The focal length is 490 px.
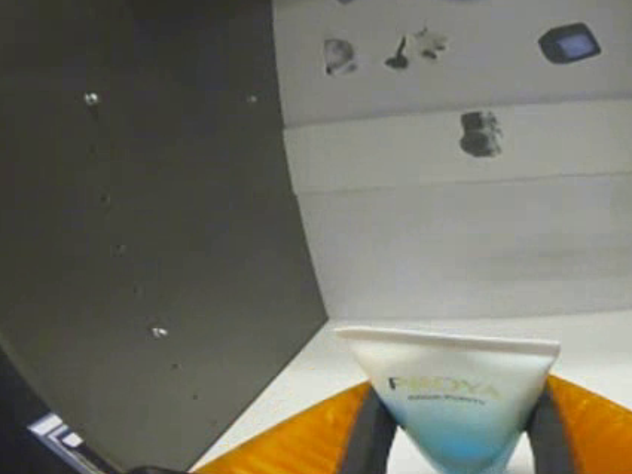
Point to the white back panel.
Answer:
(504, 226)

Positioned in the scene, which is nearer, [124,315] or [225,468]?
[225,468]

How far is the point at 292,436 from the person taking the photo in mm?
120

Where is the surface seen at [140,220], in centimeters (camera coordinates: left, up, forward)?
(11.1, 1.0, 29.4)

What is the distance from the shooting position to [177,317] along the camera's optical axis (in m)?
0.318

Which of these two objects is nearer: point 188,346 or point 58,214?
point 58,214

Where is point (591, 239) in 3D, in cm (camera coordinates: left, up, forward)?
(-25.0, -0.5, 39.6)

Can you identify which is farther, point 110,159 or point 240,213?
point 240,213

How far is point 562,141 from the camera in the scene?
0.382 meters

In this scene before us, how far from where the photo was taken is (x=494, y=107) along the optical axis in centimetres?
39.9

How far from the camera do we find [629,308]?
15.64 inches

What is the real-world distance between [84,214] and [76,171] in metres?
0.027

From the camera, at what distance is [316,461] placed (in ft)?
0.345

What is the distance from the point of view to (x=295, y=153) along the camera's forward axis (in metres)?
0.480

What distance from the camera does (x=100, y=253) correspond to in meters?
0.262

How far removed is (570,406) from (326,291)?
1.335 feet

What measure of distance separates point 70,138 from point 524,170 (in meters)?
0.362

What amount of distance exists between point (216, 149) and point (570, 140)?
11.85 inches
